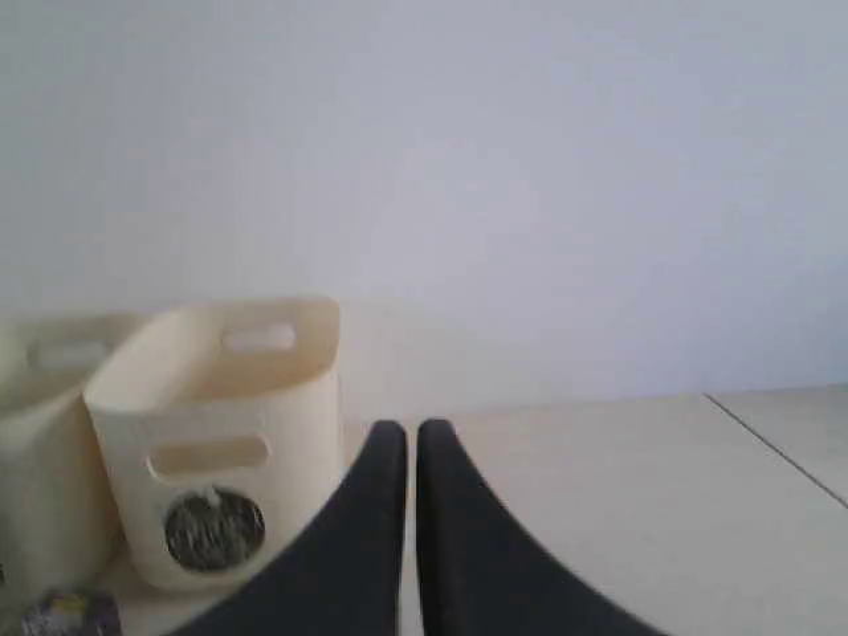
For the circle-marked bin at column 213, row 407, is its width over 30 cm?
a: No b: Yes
a
